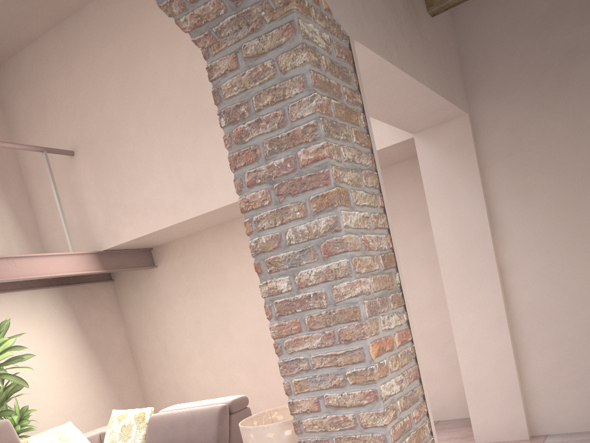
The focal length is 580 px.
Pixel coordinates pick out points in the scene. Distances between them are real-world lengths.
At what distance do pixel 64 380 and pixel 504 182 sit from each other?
4.60 meters

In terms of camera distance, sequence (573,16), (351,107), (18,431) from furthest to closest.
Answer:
(18,431), (573,16), (351,107)

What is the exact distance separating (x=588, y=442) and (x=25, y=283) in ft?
17.2

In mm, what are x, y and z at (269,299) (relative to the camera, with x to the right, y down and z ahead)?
(-96, 288, 2190)

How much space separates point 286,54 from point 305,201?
47 cm

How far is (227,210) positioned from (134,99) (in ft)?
4.14

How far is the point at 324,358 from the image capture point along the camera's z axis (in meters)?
2.06

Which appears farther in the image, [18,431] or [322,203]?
[18,431]

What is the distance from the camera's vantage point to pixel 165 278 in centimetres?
643

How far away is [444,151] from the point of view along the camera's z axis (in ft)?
13.6

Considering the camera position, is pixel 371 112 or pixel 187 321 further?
pixel 187 321

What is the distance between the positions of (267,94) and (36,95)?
4.82m

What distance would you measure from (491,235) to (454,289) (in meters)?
0.44

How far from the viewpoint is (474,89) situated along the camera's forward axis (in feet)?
13.6

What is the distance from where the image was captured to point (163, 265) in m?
6.44

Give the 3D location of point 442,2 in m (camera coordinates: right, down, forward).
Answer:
(0.82, -1.17, 3.60)

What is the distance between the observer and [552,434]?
3.76 m

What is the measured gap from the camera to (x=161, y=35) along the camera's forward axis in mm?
5468

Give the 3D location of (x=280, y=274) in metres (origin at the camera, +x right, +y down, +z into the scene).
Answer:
(-0.05, 0.19, 2.16)

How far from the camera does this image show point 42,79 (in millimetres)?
6229

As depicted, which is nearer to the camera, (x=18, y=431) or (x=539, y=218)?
(x=539, y=218)

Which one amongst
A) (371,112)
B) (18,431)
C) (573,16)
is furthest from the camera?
(18,431)

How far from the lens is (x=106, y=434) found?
15.3ft
